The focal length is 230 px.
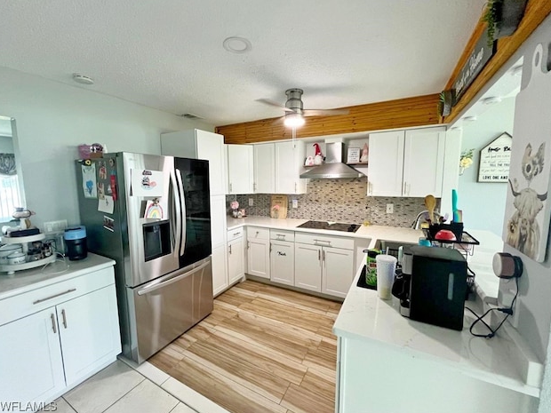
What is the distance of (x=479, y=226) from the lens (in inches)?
127

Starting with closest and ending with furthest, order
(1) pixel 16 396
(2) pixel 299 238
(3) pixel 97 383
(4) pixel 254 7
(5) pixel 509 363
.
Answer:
(5) pixel 509 363 < (4) pixel 254 7 < (1) pixel 16 396 < (3) pixel 97 383 < (2) pixel 299 238

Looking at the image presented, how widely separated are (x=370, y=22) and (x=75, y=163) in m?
2.59

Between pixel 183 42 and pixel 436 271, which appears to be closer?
pixel 436 271

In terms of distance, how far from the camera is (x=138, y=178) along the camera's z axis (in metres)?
1.77

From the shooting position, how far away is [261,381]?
175cm

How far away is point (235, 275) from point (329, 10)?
2.93 m

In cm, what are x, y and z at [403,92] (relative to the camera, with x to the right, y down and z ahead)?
(130, -115, 236)

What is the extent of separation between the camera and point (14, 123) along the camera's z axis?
1.76m

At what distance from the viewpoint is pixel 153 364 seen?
1901 mm

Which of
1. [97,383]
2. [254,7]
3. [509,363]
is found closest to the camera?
[509,363]

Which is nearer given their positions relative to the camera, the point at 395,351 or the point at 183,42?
the point at 395,351

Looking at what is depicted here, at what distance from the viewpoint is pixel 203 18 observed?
1230 millimetres

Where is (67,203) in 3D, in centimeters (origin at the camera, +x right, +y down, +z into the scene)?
(-188, -2, 208)

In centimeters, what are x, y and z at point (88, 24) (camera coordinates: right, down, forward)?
(-103, -100, 126)

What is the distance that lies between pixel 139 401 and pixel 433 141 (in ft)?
11.1

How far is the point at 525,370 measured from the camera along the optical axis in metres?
0.73

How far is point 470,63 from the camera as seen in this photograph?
4.59 ft

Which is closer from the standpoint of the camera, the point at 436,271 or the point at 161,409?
the point at 436,271

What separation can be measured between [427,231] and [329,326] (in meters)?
1.36

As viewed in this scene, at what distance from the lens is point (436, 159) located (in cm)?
245

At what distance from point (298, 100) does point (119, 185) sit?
1.71 meters

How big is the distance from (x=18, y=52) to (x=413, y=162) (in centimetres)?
343
